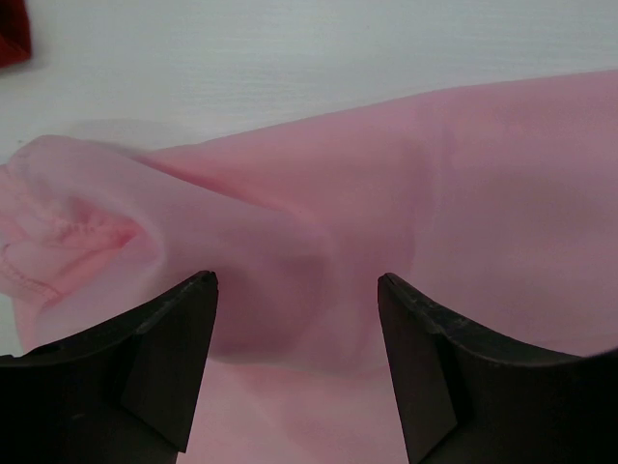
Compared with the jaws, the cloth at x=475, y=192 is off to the right.
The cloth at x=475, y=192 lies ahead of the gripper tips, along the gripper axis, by 0.056 metres.
